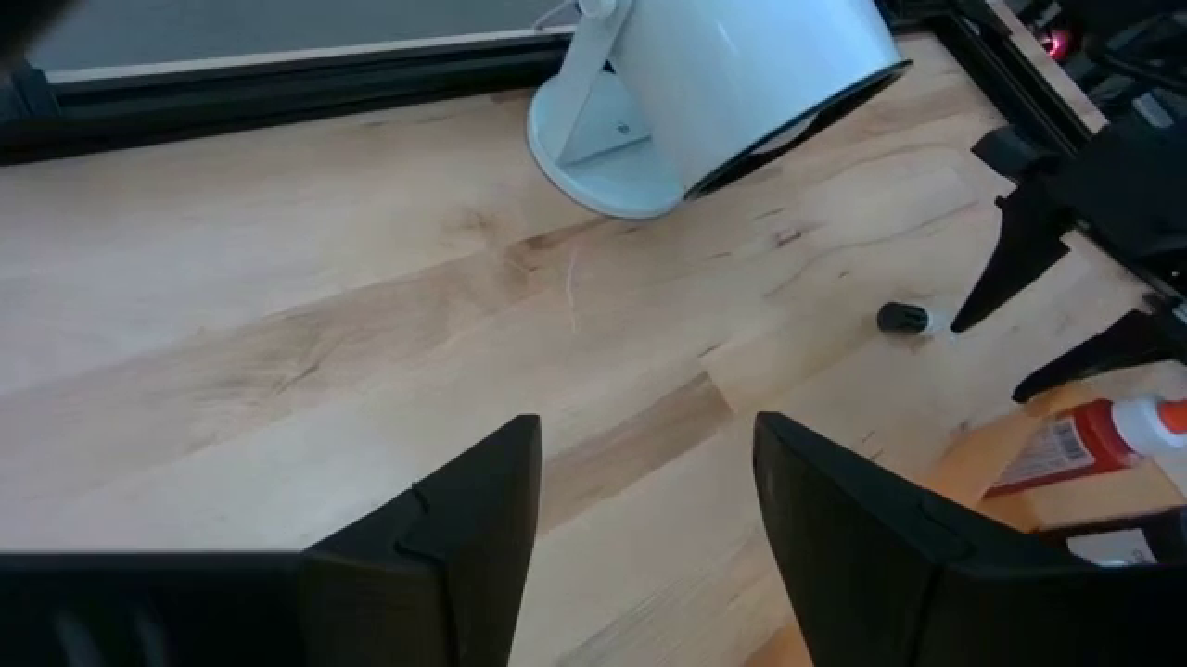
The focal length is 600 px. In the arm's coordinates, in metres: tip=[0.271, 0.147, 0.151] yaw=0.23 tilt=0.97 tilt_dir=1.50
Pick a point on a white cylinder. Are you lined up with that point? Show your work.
White cylinder: at (731, 65)
Going straight down, the gripper lands at: (466, 583)
Gap right in the picture ≈ 0.050 m
Gap up in the picture ≈ 0.166 m
Picture right, in the arm's axes = (cos(yaw), sin(yaw)) = (cos(0.23), sin(0.23)) = (0.974, 0.228)
Picture up, in the arm's axes = (-sin(yaw), cos(yaw)) = (-0.228, 0.974)
Move = gap right × picture right + gap up × picture up = 0.050 × (0.974, 0.228) + 0.166 × (-0.228, 0.974) = (0.011, 0.173) m
Goal = tip + move = (0.271, 0.147) + (0.011, 0.173) = (0.282, 0.320) m
Length of the move = √(0.011² + 0.173²) = 0.173 m
Lined up (within 0.02 m)? 0.173 ≥ 0.02, so no
